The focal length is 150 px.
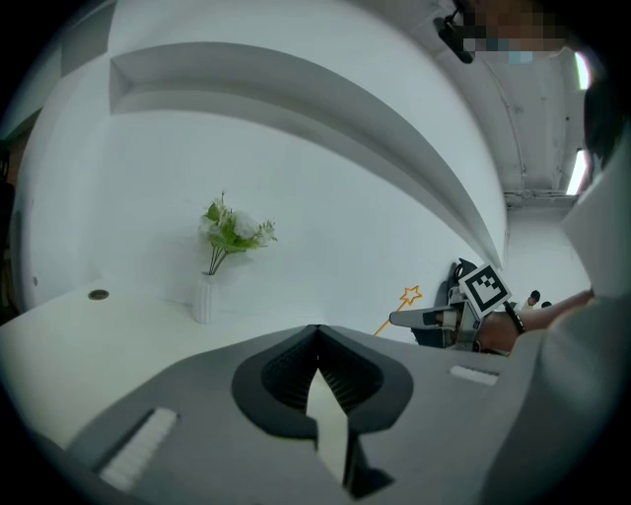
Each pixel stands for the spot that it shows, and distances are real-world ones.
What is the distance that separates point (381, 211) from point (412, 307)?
54.9 centimetres

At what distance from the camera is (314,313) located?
482 millimetres

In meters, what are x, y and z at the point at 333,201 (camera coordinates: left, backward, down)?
(-0.059, -0.463, -0.161)

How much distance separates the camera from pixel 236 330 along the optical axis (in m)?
0.319

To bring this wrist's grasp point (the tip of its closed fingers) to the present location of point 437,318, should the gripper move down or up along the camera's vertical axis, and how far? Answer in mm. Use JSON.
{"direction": "down", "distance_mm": 44}

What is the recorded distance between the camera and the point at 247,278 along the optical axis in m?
0.396

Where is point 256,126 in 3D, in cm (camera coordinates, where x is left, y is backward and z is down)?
(17.3, -34.7, -37.1)

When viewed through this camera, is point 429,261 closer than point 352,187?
No

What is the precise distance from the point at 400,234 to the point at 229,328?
0.699m

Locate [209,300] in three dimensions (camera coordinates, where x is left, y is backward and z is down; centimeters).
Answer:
(26.1, -31.3, 12.0)

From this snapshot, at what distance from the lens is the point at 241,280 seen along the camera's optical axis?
0.389 m

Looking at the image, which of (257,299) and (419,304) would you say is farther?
(419,304)

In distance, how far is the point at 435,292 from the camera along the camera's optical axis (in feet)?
2.535

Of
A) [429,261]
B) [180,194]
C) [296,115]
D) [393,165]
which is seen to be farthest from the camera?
[429,261]

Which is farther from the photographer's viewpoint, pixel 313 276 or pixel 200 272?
pixel 313 276

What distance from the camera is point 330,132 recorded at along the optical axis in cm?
42.9

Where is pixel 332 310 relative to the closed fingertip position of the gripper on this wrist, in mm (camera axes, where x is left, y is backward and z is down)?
(-54, -398, 156)

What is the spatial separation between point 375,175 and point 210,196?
1.828 feet

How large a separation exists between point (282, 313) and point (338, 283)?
211mm

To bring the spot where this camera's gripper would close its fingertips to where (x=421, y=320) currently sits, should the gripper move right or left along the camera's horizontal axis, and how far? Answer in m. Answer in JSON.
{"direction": "right", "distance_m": 0.151}

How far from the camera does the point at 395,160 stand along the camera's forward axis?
54.4 centimetres

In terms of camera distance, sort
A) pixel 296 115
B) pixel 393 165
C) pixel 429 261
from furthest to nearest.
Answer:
pixel 429 261
pixel 393 165
pixel 296 115

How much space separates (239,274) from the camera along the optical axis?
386mm

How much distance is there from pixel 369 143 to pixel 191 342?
0.814m

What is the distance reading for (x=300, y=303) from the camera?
0.462 metres

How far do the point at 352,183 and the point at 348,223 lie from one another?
140 mm

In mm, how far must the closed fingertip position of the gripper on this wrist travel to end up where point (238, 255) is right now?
350
